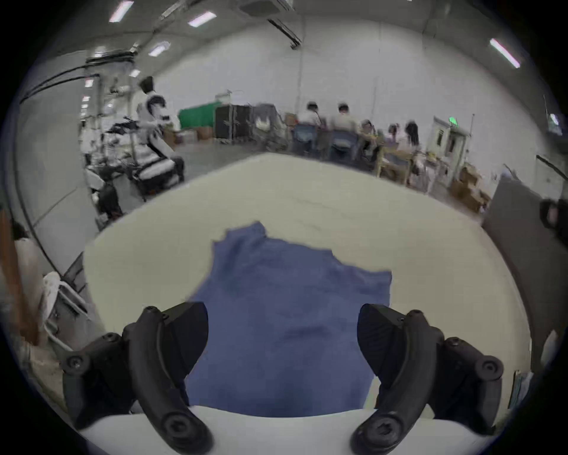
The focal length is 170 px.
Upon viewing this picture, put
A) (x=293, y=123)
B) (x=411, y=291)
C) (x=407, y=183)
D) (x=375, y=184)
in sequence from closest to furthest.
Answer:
1. (x=411, y=291)
2. (x=375, y=184)
3. (x=407, y=183)
4. (x=293, y=123)

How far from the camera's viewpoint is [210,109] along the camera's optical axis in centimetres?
601.1

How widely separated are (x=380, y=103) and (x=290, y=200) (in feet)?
19.03

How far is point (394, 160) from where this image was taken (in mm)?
2237

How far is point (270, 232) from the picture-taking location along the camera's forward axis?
0.48 m

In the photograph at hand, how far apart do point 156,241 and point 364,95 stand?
20.390 feet

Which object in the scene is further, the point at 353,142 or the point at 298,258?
the point at 353,142

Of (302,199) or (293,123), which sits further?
(293,123)

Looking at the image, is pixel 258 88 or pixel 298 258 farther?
pixel 258 88

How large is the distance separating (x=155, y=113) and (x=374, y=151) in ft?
14.55

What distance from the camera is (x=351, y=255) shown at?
0.42 meters

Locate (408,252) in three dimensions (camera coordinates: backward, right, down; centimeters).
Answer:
(-44.2, 39.7, 7.6)

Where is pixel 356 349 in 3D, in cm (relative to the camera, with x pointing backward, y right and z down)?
(-22.5, 12.4, 21.0)

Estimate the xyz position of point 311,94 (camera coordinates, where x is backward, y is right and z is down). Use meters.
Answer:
(-4.526, 0.944, -4.599)

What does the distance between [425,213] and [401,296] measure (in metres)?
0.67

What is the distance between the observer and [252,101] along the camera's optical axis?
5.45m

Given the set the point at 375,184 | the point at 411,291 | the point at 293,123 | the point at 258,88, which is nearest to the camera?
the point at 411,291

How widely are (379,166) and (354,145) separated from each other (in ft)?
1.88

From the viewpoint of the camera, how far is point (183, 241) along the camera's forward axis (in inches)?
16.48

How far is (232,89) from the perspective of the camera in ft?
17.69

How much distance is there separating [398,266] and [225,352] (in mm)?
460

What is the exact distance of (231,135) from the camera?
14.400 feet

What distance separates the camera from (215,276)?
1.104 ft
